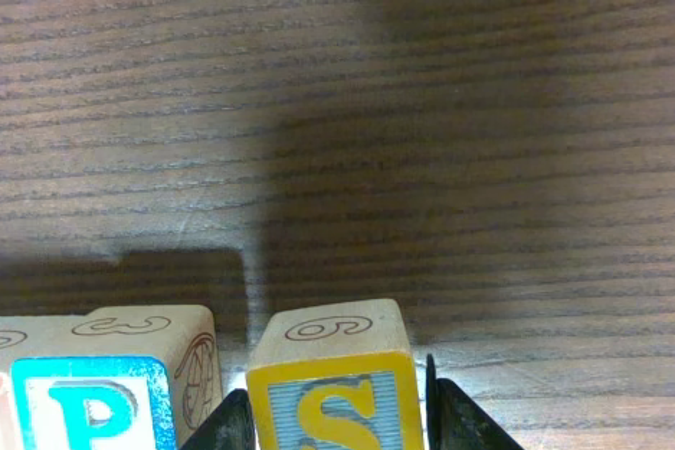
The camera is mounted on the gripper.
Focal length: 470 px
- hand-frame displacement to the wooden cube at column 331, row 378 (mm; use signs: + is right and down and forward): (0, -18, -6)
